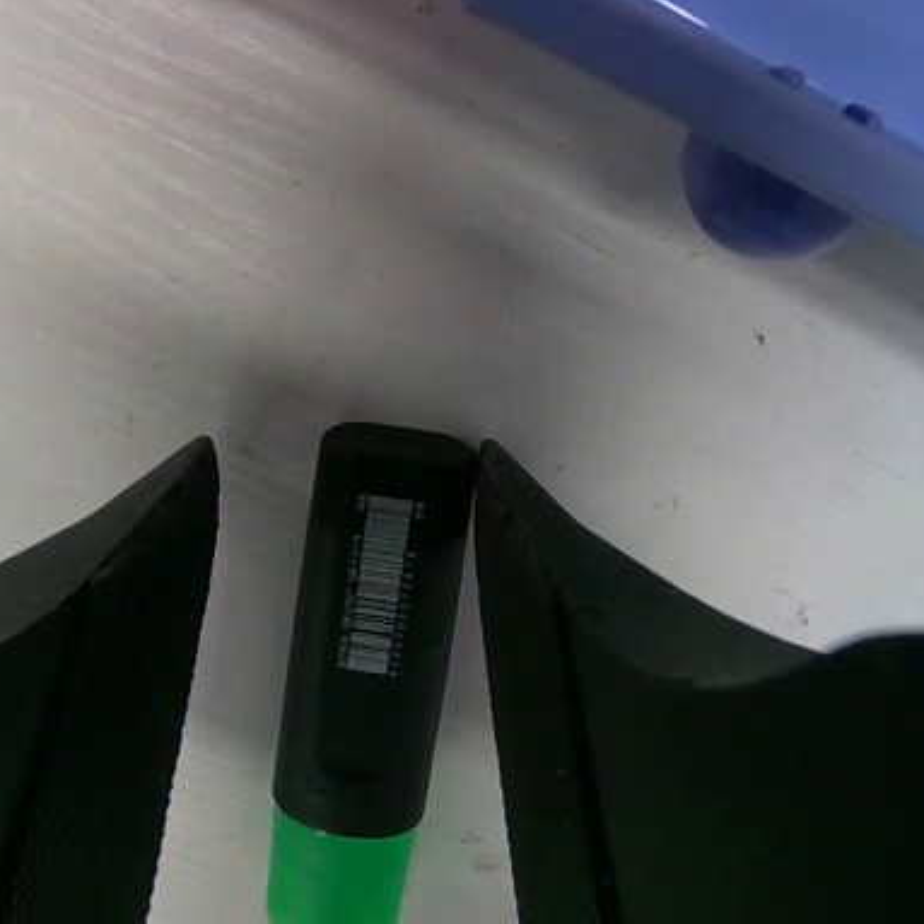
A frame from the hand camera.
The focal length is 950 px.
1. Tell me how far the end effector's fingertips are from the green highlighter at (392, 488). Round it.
1 cm from the fingertips.
